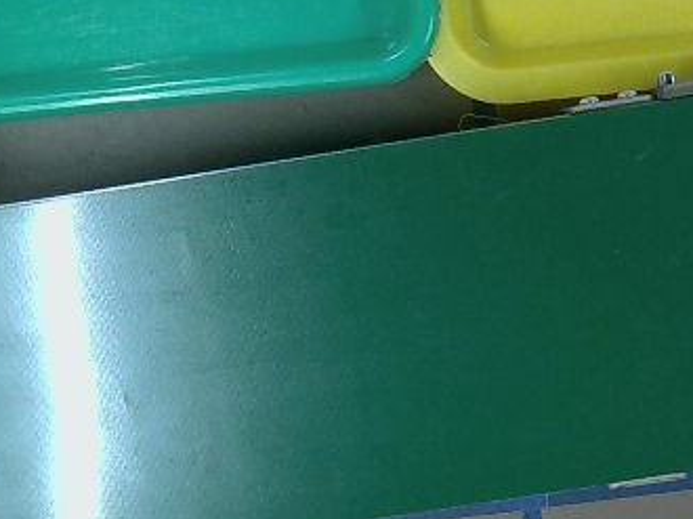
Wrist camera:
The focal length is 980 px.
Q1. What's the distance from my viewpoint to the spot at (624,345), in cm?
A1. Approximately 37.7 centimeters.

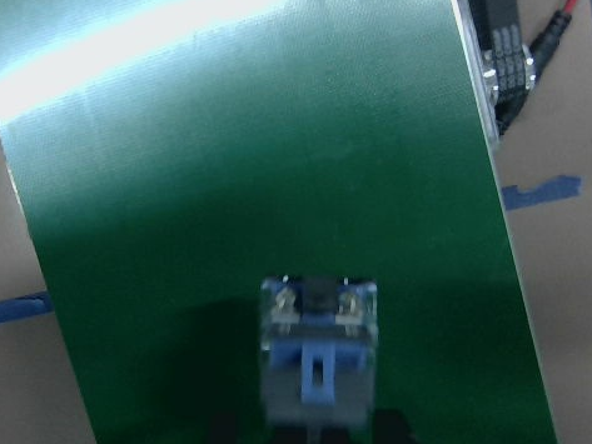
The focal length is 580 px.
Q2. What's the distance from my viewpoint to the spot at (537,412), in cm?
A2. Approximately 18.4 centimeters.

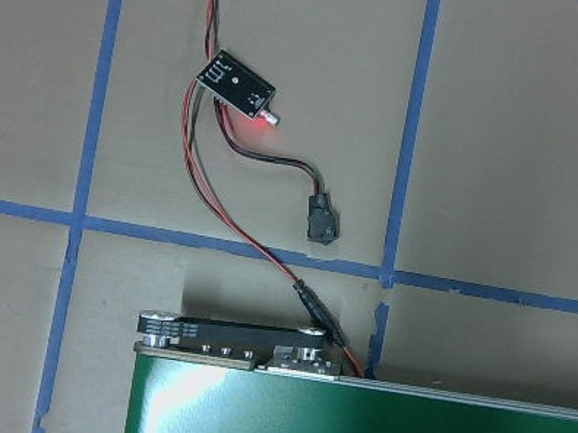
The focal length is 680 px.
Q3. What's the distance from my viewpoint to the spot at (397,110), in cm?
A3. Approximately 51.9 centimeters.

